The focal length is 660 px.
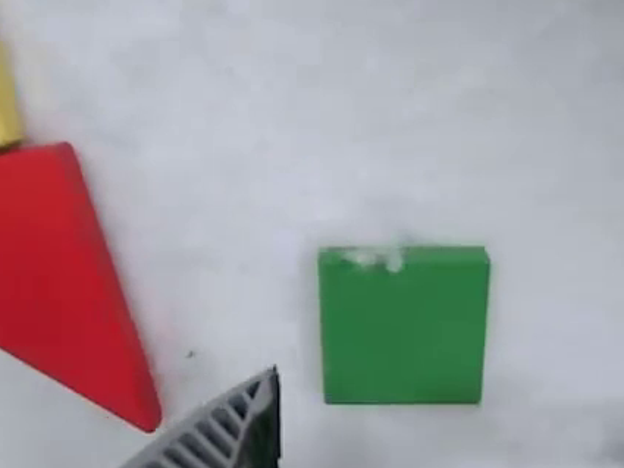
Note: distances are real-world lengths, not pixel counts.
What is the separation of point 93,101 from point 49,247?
0.032 meters

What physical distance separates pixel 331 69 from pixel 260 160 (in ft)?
0.077

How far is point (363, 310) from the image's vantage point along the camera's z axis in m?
0.139

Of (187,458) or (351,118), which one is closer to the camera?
(187,458)

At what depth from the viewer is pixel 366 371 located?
14.4 centimetres

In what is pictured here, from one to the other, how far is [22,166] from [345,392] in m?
0.083

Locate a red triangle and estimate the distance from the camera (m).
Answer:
(13, 269), 0.143 m

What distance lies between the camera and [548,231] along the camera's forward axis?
139 mm

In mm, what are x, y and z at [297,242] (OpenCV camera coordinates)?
(-3, 2, 146)

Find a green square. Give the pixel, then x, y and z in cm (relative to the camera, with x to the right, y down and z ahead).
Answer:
(404, 324), at (1.9, 1.9, 13.8)

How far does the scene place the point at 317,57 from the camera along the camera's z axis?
0.133m

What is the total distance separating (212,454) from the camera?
97 millimetres

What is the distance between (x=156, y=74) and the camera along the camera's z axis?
137 millimetres

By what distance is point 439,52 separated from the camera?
13.1 cm

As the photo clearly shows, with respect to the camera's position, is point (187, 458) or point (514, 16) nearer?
point (187, 458)

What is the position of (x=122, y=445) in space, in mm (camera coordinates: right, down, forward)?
(-49, 54, 169)

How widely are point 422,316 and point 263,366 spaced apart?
0.042 metres

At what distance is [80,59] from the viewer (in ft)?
0.452
